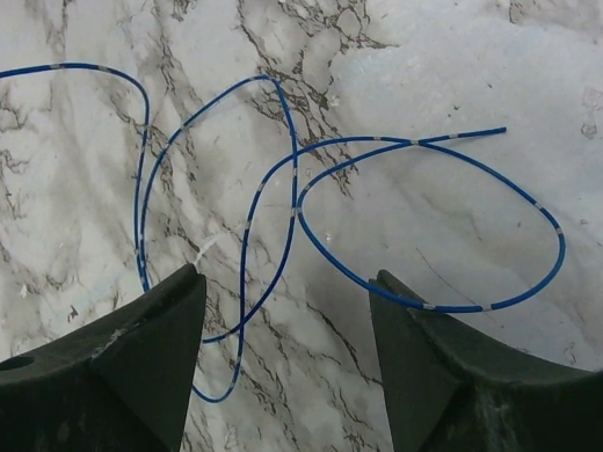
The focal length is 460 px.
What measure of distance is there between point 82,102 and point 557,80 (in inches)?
9.05

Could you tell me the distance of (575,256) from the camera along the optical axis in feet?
0.46

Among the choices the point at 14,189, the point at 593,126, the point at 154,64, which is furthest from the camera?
the point at 14,189

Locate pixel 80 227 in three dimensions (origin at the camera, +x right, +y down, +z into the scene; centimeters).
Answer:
(-12.0, 0.1, 24.6)

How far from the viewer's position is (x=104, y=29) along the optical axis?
243mm

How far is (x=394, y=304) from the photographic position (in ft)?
0.36

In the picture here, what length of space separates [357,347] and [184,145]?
121mm

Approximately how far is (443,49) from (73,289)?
0.717 ft

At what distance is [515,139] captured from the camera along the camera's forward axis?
14.9 cm

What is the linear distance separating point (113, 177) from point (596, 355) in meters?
0.22

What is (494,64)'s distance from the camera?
0.15m

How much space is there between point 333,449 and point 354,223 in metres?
0.09

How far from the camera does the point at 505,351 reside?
79mm

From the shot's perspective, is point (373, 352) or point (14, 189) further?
point (14, 189)

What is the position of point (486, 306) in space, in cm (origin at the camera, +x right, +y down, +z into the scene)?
(6.2, 2.7, 15.1)

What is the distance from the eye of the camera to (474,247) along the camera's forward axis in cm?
15.4

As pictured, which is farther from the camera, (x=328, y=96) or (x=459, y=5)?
(x=328, y=96)

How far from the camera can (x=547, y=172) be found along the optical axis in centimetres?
14.4

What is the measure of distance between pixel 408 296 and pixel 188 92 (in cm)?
15.1

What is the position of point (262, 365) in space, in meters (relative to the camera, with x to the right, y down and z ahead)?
(-0.016, 0.058, 0.191)

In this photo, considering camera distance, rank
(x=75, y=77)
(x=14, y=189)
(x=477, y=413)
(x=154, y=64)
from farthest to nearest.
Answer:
(x=14, y=189) → (x=75, y=77) → (x=154, y=64) → (x=477, y=413)

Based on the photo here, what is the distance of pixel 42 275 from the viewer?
0.26 meters

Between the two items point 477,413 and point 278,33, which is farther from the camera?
point 278,33
